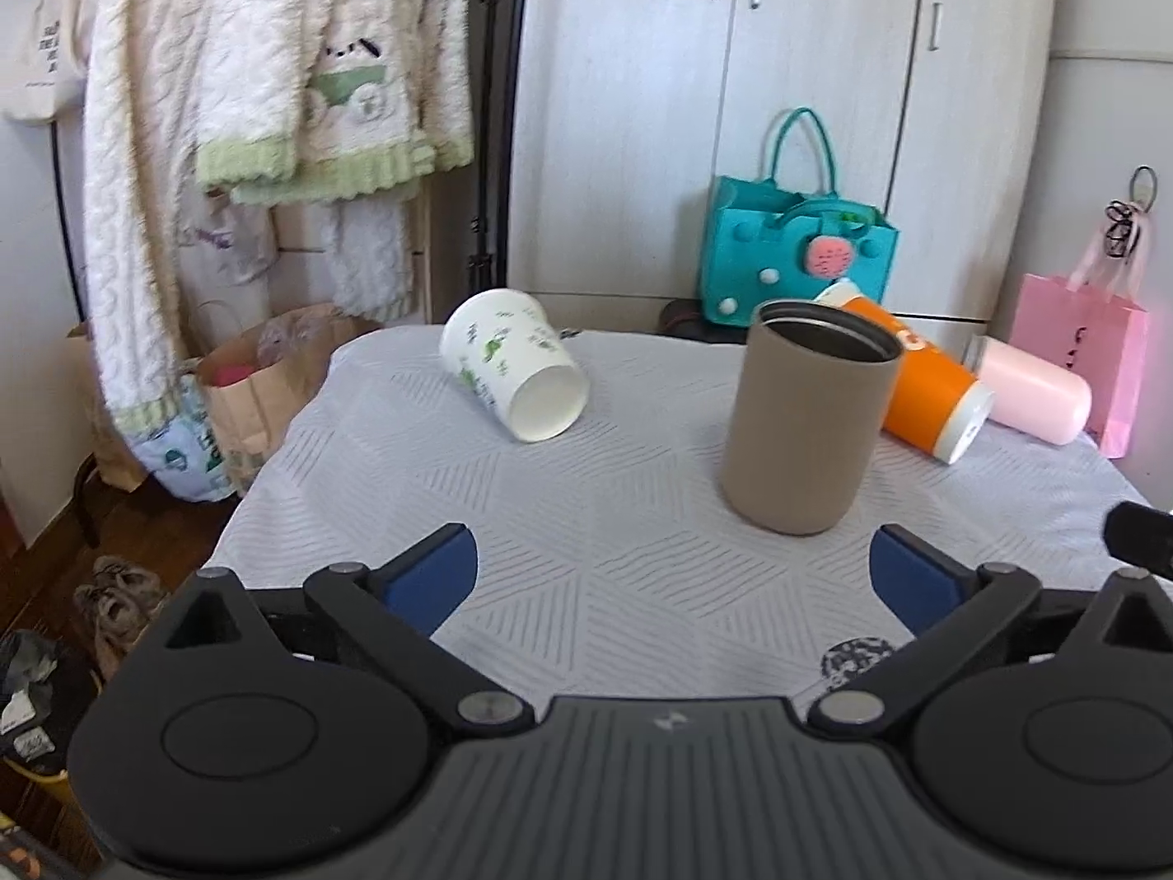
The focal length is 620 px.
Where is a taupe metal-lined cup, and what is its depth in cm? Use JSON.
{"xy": [821, 370], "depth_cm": 25.9}
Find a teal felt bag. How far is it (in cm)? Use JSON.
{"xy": [775, 243], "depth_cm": 89.9}
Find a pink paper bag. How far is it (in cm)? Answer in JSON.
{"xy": [1077, 325], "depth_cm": 91.9}
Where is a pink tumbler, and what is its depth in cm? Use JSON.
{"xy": [1045, 400], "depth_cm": 41.4}
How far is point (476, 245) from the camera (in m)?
1.294
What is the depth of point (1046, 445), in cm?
42.6
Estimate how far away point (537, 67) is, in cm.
90.1
